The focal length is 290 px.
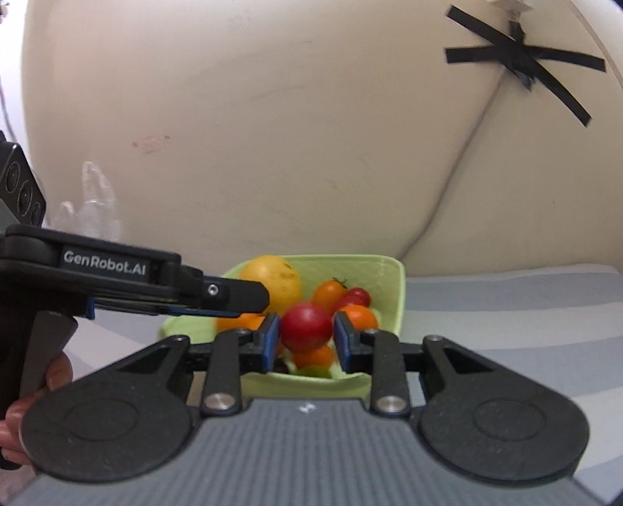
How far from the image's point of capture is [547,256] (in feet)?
0.894

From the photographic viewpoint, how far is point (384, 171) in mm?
306

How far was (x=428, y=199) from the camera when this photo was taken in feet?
0.991

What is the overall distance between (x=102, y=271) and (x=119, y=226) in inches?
18.27

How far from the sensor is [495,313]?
0.231 metres

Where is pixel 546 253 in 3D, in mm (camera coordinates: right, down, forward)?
(305, 4, 271)

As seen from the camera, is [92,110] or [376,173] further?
[92,110]

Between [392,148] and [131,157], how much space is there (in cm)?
40.5

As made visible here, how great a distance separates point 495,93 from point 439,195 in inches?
5.43

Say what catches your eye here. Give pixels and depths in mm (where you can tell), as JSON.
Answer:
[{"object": "clear plastic bag", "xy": [88, 210]}, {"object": "red tomato", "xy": [306, 327], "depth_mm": 134}]

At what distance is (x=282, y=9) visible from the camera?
0.251m

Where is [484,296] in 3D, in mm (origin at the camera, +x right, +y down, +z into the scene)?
(191, 49, 263)

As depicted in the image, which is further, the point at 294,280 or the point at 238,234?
the point at 238,234

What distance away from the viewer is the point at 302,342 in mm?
134

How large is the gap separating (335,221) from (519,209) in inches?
8.98

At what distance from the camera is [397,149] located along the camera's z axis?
11.44 inches

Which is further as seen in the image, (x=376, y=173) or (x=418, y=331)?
(x=376, y=173)

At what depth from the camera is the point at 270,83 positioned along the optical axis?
0.298 meters
